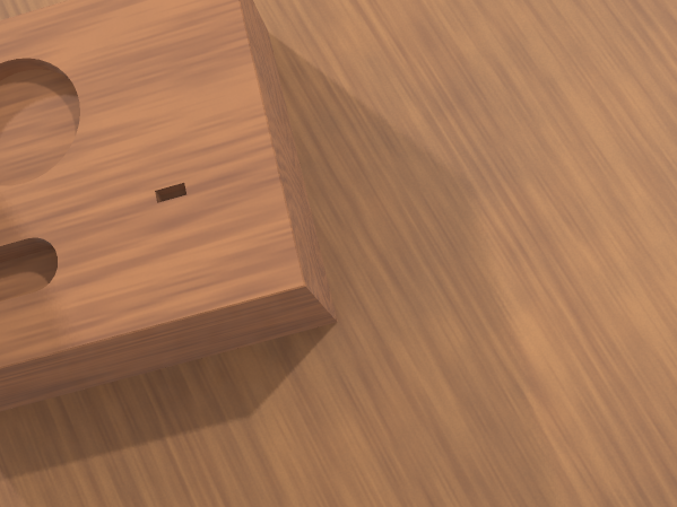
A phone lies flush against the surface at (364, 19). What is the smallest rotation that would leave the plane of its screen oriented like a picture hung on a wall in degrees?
90

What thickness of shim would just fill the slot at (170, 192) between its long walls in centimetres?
0.5

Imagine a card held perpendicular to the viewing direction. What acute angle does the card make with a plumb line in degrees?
73

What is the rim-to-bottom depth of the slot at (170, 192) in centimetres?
0.6

